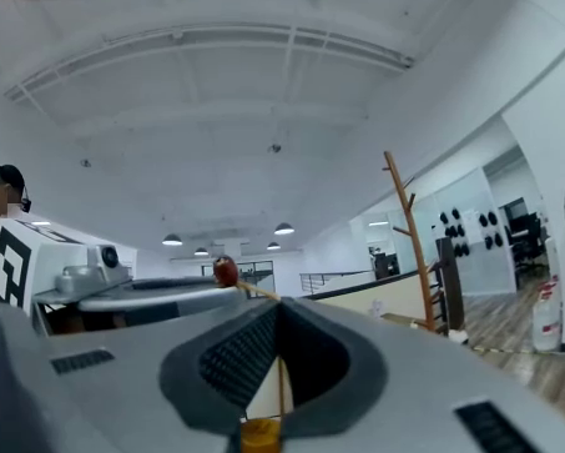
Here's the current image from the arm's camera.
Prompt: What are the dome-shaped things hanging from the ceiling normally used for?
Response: They are lamps, used to light the room.

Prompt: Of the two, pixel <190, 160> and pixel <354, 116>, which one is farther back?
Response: pixel <190, 160>

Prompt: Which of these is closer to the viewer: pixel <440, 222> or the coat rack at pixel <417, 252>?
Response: coat rack at pixel <417, 252>

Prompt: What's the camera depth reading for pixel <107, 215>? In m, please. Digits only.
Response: 4.18

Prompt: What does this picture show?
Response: A wide-angle view from a gripper in a bright indoor space with a white ceiling, hanging lamps, a wooden coat rack, and a glass-walled area on the right.

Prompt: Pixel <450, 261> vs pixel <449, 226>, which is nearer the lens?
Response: pixel <450, 261>

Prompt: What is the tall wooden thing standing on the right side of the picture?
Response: It looks like a wooden coat rack with short pegs.

